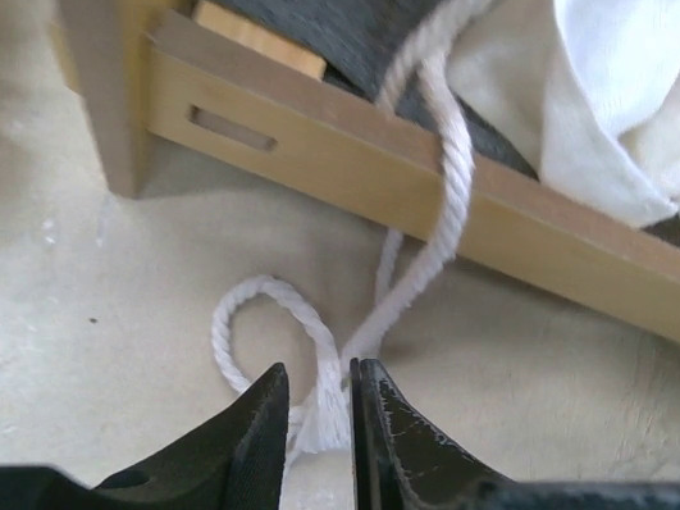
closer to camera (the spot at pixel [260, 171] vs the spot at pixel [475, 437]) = The spot at pixel [260, 171]
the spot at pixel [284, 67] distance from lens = 0.118m
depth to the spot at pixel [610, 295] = 0.165m
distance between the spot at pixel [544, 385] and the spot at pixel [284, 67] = 0.192m
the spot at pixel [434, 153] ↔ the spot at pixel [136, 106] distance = 0.067m
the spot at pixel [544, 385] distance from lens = 0.245m
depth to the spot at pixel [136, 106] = 0.124m
